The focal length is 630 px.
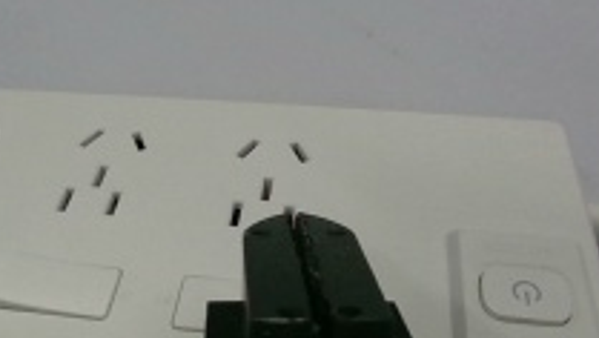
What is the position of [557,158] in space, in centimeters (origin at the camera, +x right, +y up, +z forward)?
(6.4, 0.2, 16.3)

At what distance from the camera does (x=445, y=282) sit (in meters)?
0.14

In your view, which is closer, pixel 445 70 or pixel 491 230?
pixel 491 230

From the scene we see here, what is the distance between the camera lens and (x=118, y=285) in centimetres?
13.3

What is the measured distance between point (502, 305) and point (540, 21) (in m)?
0.16

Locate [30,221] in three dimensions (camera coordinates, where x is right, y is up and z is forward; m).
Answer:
(-0.065, -0.013, 0.145)

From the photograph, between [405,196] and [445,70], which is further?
[445,70]

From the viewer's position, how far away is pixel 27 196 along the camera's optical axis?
0.15m

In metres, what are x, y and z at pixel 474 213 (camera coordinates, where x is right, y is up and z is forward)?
(0.040, -0.011, 0.150)

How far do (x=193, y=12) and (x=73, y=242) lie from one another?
14.2cm

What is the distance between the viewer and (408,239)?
14.4 centimetres

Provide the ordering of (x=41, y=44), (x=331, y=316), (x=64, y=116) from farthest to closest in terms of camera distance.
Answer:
1. (x=41, y=44)
2. (x=64, y=116)
3. (x=331, y=316)

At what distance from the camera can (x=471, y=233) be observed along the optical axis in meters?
0.14

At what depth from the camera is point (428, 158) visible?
163mm

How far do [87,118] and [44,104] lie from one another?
0.61 inches

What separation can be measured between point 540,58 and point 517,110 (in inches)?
1.27

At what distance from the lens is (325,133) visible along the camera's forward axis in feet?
0.56

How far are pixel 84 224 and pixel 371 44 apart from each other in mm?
137

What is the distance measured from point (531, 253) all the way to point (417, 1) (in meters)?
0.15

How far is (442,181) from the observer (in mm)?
157

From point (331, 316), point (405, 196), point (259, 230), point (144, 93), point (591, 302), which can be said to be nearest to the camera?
point (331, 316)

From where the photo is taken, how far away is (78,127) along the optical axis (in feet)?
0.56

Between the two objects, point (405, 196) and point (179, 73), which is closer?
point (405, 196)
